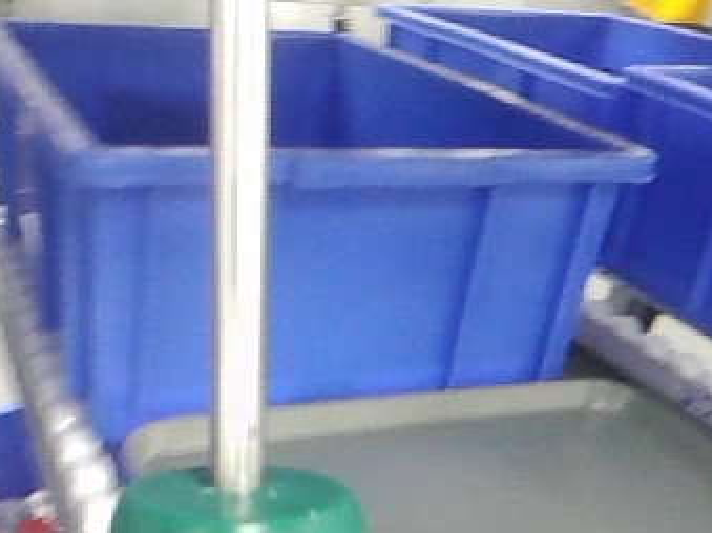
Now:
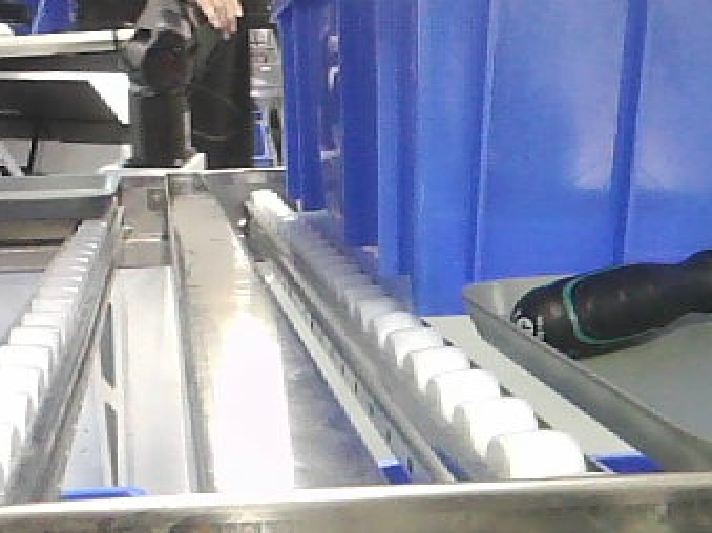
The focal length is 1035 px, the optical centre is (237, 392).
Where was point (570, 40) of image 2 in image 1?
[205, 253]
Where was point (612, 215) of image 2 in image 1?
hidden
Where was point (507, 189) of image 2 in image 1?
[161, 354]
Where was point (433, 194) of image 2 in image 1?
[106, 353]
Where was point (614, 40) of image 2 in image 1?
hidden
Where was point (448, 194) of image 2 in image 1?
[117, 354]
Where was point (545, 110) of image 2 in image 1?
[187, 300]
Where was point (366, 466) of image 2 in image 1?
out of view
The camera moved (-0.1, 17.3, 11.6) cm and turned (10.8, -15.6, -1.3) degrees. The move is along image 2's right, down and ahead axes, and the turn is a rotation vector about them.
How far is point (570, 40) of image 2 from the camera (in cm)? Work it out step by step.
Same point in image 1: (205, 253)
Lens distortion: small
With the camera's turn undone = (205, 253) rotated by (-10.8, 15.6, 1.3) degrees = (493, 452)
Parallax in y = 452 − 40 = 412 px
Pixels from centre = 452 − 392 = 60 px
Depth = (focal length × move down − pixels from centre × move ahead) / parallax = (1035 × 17.3 − 60 × 11.6) / 412 = (17905.5 − 696) / 412 = 17209.5 / 412 = 41.8 cm
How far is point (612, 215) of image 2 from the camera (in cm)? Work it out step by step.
Same point in image 1: hidden, so can't triangulate
Estimated depth ≈ 44.8 cm
